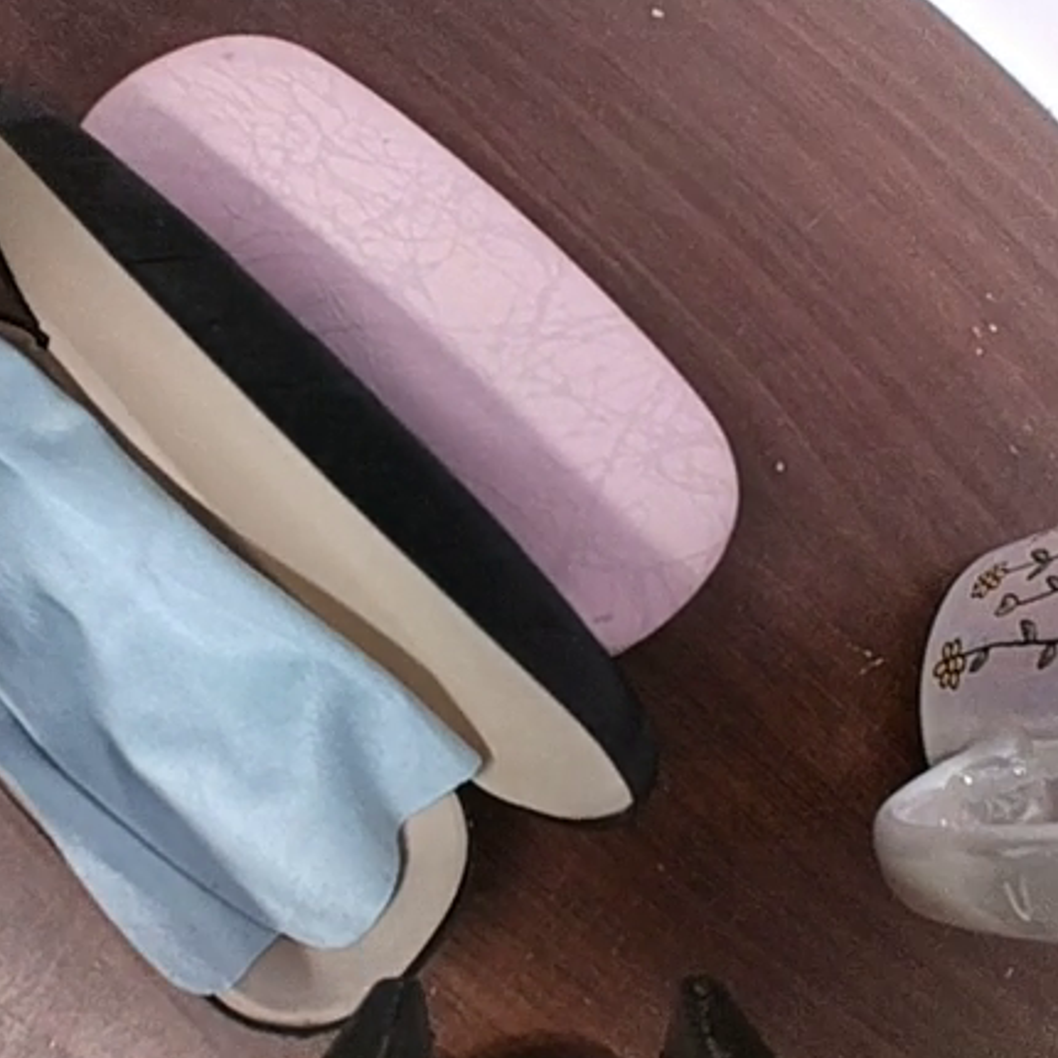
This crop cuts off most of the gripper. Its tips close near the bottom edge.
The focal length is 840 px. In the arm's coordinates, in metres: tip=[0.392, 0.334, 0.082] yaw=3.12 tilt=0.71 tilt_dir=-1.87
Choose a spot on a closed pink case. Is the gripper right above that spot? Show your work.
Closed pink case: pixel (449, 303)
Going straight down, the gripper lands at: (469, 927)
Offset right in the picture: about -0.010 m
Offset up in the picture: about 0.110 m
Picture right, in the arm's axes = (cos(yaw), sin(yaw)) = (cos(3.12), sin(3.12)) = (-1.000, 0.022)
Picture up, in the arm's axes = (-sin(yaw), cos(yaw)) = (-0.022, -1.000)
Move = offset right * picture right + offset up * picture up = -0.010 * (-1.000, 0.022) + 0.110 * (-0.022, -1.000) = (0.008, -0.110) m
Goal = tip + move = (0.392, 0.334) + (0.008, -0.110) = (0.400, 0.224) m
Length of the move = sqrt(0.008^2 + (-0.110)^2) = 0.110 m
Lined up (within 0.02 m)? 0.110 >= 0.02, so no
